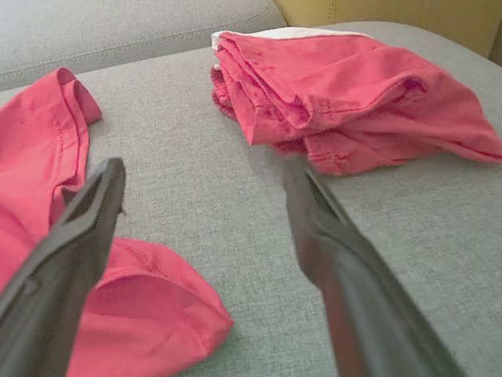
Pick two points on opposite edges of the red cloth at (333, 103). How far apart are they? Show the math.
Physical size ≈ 17.1 cm
Opposite edges: (215, 102), (480, 106)
Apparent size = sqrt((480 - 215)^2 + (106 - 102)^2) = 265 px
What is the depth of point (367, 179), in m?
0.238
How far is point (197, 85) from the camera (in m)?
0.356
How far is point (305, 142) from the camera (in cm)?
22.9
